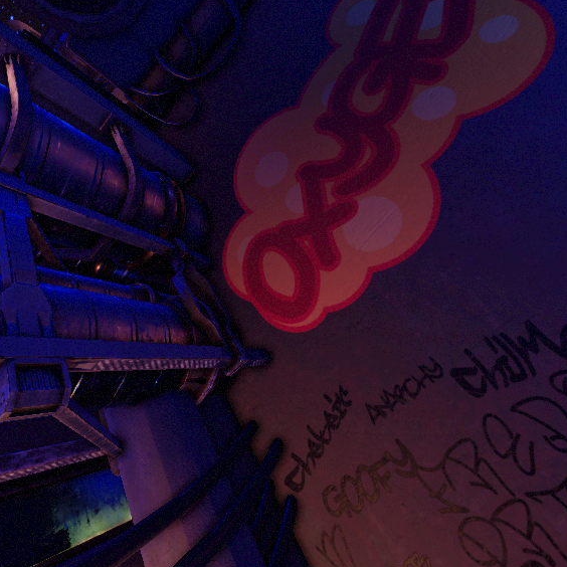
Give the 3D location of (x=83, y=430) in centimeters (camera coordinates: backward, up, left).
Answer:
(-303, -138, 189)

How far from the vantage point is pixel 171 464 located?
3706mm

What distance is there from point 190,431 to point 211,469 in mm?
500

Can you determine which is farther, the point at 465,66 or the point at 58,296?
the point at 465,66

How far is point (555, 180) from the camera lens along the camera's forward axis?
12.7ft

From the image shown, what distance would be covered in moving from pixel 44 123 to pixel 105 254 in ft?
6.90

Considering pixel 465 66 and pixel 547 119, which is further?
pixel 465 66

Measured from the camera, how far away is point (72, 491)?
246 inches

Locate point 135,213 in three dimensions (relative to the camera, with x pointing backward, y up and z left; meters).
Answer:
(-4.71, 1.06, 2.23)

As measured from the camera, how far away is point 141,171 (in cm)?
484

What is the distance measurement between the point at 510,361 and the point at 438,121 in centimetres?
337

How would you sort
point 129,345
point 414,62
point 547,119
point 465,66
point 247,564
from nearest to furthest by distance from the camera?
point 129,345
point 247,564
point 547,119
point 465,66
point 414,62

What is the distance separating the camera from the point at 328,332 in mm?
4827

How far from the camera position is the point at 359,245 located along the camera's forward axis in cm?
486

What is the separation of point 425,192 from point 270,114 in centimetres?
350

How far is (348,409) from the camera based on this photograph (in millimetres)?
4484

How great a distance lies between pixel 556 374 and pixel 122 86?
10.4m

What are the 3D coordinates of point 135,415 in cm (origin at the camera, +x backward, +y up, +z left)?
(-405, -165, 187)

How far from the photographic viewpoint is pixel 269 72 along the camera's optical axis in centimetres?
649

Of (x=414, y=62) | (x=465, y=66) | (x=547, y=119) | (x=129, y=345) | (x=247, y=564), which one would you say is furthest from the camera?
(x=414, y=62)

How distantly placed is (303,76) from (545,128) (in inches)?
160

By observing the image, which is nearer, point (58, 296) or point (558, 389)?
point (58, 296)

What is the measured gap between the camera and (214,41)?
751cm
